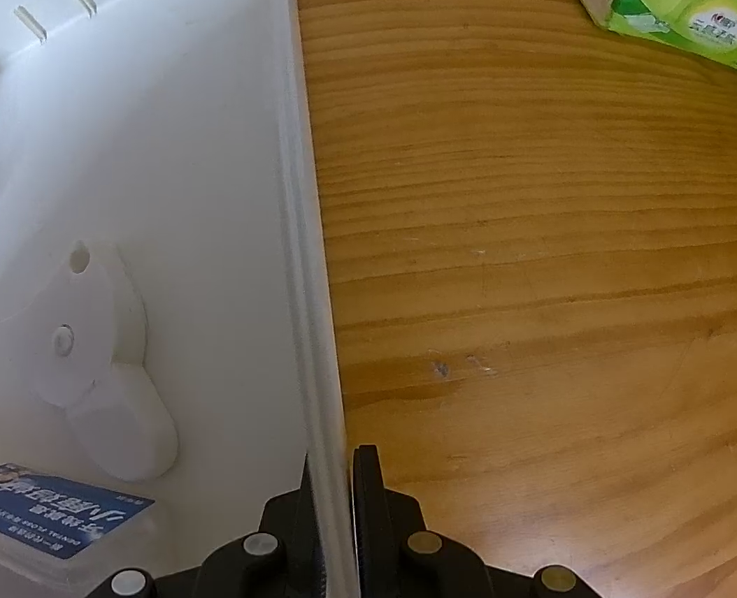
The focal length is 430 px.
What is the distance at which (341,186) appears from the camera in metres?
0.245

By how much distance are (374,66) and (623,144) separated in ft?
0.574

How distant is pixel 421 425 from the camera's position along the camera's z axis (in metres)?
0.225

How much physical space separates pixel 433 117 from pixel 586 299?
142mm

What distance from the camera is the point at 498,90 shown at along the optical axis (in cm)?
25.6

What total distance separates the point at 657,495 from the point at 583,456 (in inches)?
2.72

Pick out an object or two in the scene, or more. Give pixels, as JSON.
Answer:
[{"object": "blue-labelled box", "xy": [38, 515]}]

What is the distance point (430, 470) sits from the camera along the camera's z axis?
221 millimetres

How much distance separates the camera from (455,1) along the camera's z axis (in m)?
0.272

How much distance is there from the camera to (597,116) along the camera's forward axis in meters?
0.252

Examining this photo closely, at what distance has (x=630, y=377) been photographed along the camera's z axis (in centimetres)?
22.5

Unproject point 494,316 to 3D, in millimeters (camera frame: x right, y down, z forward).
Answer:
(69, 9, 233)

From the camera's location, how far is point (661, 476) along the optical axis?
0.214 metres

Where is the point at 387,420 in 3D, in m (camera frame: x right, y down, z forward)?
(0.011, 0.064, 0.224)

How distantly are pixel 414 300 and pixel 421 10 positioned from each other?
219 millimetres
